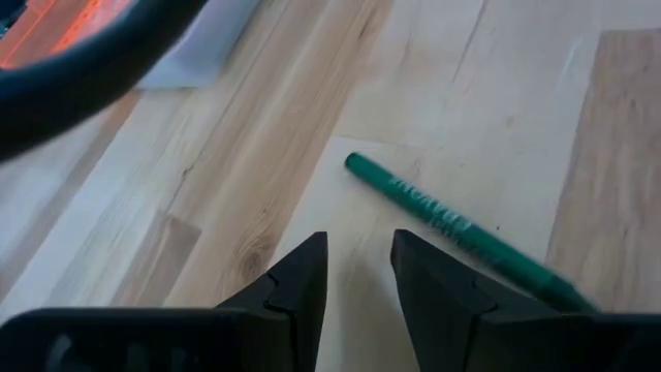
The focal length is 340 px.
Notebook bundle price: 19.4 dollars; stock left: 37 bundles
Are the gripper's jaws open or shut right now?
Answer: The gripper is open, with a gap between its two fingers.
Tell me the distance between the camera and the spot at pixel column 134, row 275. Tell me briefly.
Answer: Around 16.0 cm.
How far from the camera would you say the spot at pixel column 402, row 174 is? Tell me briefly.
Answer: Close to 11.9 cm.
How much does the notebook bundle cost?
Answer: 19.4 dollars
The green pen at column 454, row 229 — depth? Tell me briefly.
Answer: It's roughly 9.9 cm from the lens.
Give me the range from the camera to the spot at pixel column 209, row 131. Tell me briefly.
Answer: That's 17.9 cm.
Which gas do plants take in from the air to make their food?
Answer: Plants take in carbon dioxide.
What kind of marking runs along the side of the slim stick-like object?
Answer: Pale printed lettering
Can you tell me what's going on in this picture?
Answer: A black gripper is positioned over a wooden surface where a slim green pen-like object lies, with a blurry pale and orange item in the top left corner.
